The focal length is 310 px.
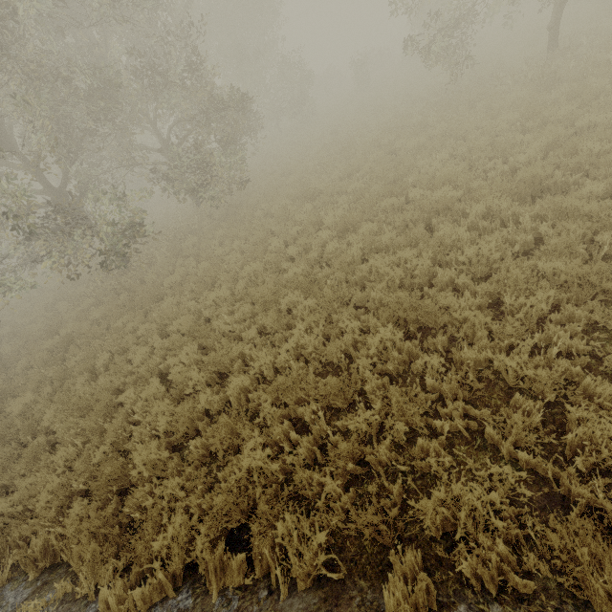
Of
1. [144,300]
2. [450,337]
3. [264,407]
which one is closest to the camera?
[450,337]

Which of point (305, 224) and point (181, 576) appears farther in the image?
point (305, 224)

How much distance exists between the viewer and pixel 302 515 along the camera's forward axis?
3.97 m

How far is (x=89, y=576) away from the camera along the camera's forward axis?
3.82 m

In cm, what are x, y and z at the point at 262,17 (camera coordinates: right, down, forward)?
(-327, -2170, 2303)

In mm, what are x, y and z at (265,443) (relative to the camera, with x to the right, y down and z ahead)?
(-634, 2142, 4777)

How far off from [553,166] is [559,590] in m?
7.25

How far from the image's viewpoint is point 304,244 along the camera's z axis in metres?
9.02

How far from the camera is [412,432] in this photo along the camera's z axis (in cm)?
418

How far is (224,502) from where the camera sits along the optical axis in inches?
152

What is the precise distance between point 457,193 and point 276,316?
17.4 ft

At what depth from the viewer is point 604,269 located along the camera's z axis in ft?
14.9

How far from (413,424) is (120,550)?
15.4ft

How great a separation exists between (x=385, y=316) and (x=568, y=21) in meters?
22.8

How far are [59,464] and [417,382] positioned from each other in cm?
743

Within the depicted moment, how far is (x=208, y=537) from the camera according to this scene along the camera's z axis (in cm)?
370

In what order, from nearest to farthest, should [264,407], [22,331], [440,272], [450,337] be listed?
[450,337], [264,407], [440,272], [22,331]

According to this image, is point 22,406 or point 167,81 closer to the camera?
point 22,406

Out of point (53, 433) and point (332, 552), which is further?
point (53, 433)

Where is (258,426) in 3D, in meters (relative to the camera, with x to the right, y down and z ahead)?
(-0.82, 2.10, 5.32)

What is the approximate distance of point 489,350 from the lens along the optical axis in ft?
13.0

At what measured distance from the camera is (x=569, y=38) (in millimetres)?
12734
